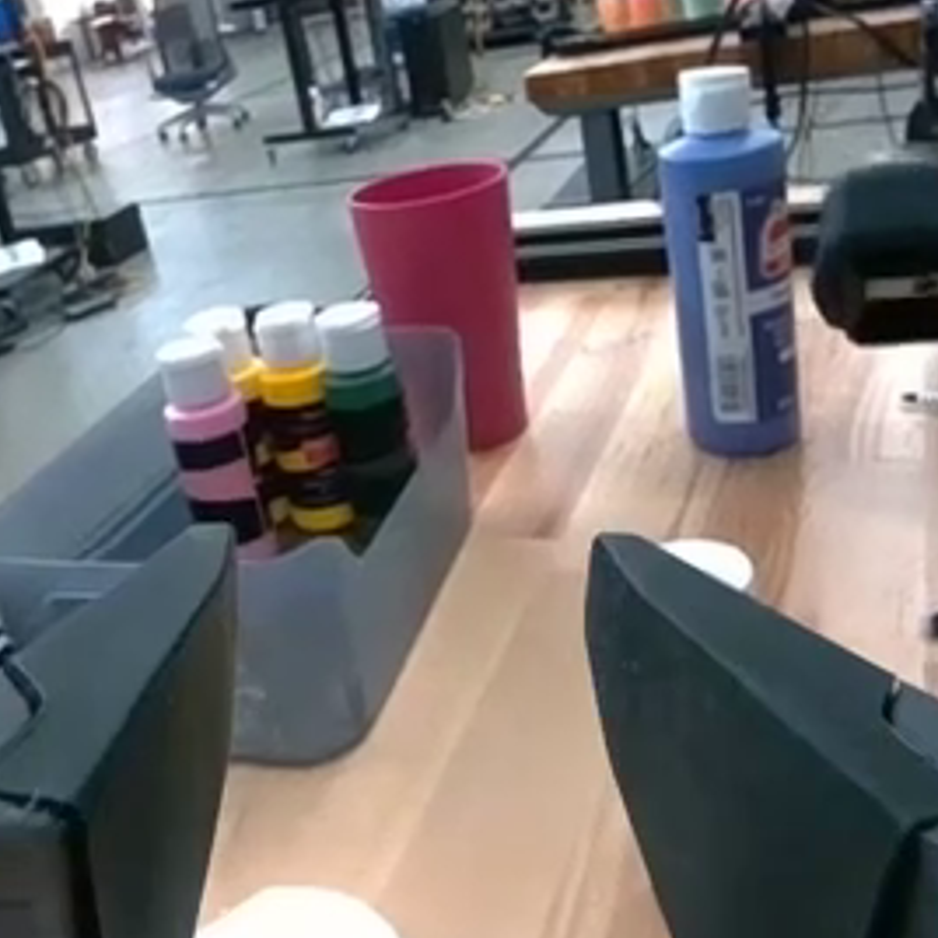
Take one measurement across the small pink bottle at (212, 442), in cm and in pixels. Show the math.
Actual size ≈ 7.8 cm
Opposite edges: (189, 337), (230, 525)
Size in the image = √((230 - 189)² + (525 - 337)²) = 192 px
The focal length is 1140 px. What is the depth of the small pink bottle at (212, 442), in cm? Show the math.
Distance from the camera = focal length · actual size / size in the image = 1140 · 7.8 / 192 = 46.3 cm
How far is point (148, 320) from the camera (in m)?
4.002
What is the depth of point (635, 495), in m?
0.488
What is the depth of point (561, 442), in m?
0.553
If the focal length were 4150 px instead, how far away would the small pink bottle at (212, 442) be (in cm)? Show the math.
Distance from the camera = focal length · actual size / size in the image = 4150 · 7.8 / 192 = 168.6 cm
